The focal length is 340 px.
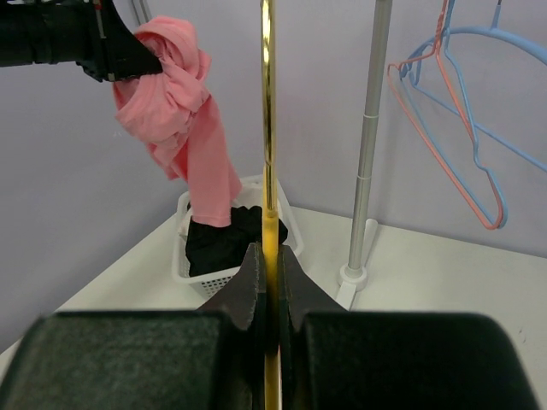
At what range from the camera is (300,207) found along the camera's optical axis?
0.94 meters

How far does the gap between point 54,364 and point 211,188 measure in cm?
54.4

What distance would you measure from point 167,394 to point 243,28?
80.9cm

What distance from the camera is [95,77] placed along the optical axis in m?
0.40

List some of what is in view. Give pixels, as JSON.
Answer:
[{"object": "bare hanger", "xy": [469, 116]}]

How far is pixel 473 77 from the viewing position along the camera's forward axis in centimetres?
56.6

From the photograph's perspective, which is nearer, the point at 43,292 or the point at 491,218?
the point at 491,218

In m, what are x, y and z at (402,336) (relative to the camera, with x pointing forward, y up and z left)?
(0.032, -0.012, -0.012)

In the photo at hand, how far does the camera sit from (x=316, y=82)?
71.2 centimetres

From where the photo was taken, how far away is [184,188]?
1.09m

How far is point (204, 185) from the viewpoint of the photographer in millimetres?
561

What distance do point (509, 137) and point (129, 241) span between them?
3.052 ft

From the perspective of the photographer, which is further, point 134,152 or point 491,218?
point 134,152

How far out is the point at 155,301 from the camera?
28.82 inches

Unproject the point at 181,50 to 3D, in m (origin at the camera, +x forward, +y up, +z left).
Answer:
(0.433, 0.206, 0.124)

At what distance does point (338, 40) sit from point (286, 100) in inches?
7.09

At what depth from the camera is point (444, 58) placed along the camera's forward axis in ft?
1.86

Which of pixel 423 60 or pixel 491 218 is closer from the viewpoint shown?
pixel 423 60
